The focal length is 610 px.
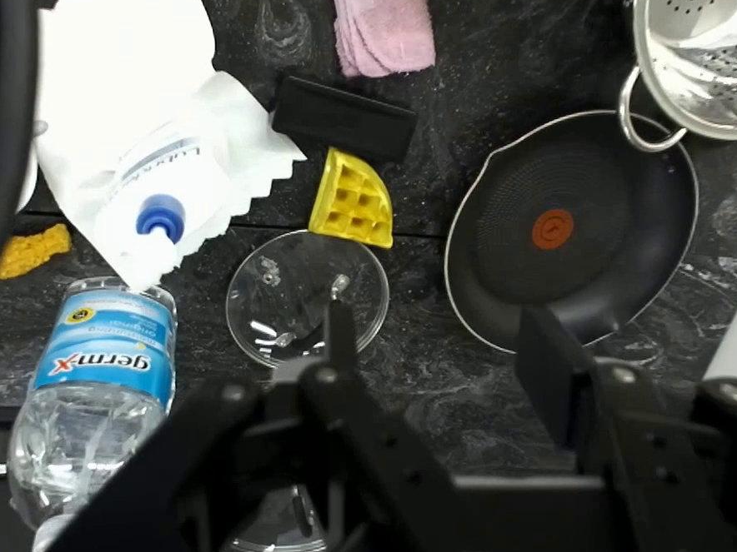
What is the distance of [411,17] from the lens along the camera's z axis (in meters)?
0.509

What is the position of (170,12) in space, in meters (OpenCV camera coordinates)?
(-0.158, -0.211, 0.479)

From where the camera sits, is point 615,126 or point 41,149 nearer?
point 41,149

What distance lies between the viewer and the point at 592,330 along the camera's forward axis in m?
0.700

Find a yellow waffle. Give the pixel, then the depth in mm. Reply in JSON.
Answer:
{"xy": [353, 199], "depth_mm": 562}

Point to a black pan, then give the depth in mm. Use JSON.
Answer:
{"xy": [535, 191], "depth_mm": 639}

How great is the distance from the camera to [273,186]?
1.870 feet

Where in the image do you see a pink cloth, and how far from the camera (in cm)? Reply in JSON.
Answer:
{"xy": [382, 21], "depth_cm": 50.2}

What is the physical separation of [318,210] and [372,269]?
102 mm

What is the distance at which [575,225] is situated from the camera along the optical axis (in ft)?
2.202

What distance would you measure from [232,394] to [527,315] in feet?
0.282

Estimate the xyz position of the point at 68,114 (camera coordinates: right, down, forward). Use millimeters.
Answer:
(-249, -134, 492)

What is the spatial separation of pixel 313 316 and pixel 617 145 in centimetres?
35.0

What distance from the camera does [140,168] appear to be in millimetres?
446

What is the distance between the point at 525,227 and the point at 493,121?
124 mm

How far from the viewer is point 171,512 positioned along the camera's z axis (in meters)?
0.086

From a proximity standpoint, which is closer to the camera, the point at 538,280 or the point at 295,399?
the point at 295,399

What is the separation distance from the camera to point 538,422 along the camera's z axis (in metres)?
0.810

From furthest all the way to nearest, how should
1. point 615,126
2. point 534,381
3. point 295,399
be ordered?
point 615,126
point 534,381
point 295,399

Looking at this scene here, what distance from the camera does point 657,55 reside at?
53.5 cm

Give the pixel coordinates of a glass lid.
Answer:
(295, 276)
